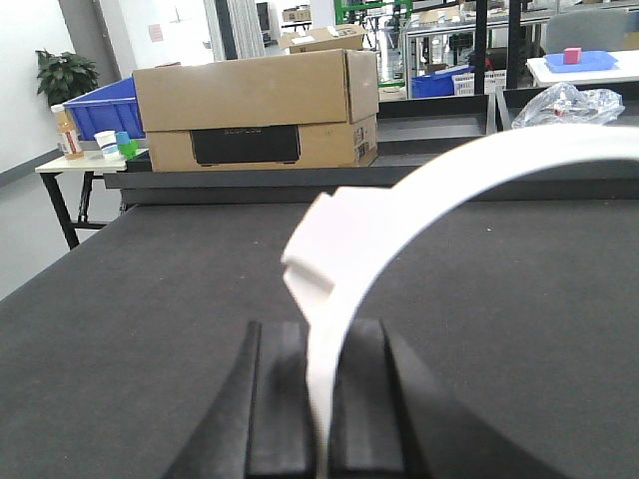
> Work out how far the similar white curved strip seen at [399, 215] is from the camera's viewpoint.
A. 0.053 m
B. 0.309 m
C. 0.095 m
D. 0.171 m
C.
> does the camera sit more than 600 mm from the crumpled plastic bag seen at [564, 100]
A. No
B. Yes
B.
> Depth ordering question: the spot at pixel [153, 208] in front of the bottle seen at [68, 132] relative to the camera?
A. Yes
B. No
A.
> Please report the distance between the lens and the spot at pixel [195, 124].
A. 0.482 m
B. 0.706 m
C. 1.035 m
C.
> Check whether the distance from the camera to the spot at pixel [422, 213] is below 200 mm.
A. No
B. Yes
B.
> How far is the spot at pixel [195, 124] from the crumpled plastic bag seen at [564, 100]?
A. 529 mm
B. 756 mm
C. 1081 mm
B.
